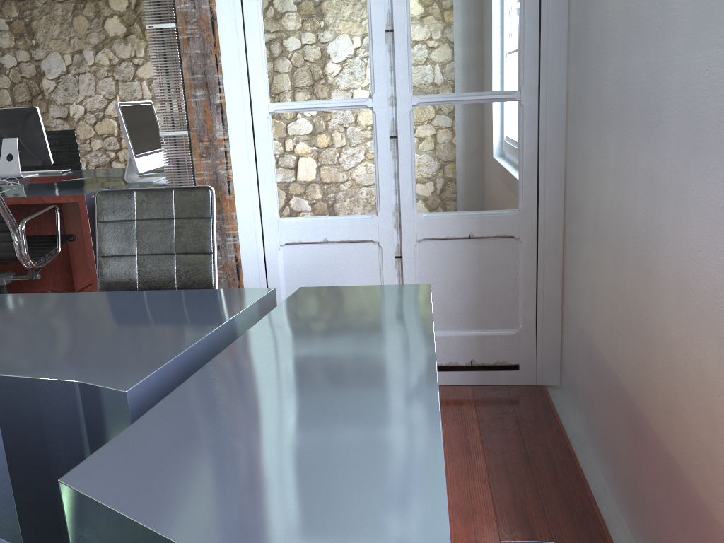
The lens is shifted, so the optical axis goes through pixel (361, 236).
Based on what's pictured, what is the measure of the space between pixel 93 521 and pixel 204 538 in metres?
0.22

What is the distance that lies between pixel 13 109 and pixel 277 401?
409 cm

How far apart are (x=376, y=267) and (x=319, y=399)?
1381 millimetres

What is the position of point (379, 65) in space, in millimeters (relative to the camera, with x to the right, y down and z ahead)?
(64, -636, 2326)

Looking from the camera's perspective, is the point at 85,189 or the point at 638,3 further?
the point at 85,189

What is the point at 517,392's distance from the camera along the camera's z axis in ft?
8.26

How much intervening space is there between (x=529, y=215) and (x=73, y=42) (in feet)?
15.0

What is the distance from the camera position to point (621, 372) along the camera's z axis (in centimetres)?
177

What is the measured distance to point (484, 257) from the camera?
2.48 meters

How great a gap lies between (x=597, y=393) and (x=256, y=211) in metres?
1.41

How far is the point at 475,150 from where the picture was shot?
2382mm

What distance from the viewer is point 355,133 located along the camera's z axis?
241 cm

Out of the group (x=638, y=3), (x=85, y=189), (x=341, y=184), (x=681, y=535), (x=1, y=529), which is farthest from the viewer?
(x=85, y=189)

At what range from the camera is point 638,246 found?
1595mm

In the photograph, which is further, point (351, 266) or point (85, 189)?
point (85, 189)

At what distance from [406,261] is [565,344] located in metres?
0.70

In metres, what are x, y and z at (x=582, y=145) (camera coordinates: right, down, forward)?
(0.74, -0.31, 2.11)

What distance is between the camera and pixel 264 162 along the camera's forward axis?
2.45 meters

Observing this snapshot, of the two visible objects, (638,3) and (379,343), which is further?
(638,3)

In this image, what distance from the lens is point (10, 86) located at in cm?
550

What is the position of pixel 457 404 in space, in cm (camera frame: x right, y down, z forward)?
(37, 66, 245)

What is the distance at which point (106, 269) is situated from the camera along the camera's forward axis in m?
2.20

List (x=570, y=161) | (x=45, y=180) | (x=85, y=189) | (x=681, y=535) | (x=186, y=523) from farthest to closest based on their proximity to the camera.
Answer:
(x=45, y=180)
(x=85, y=189)
(x=570, y=161)
(x=681, y=535)
(x=186, y=523)
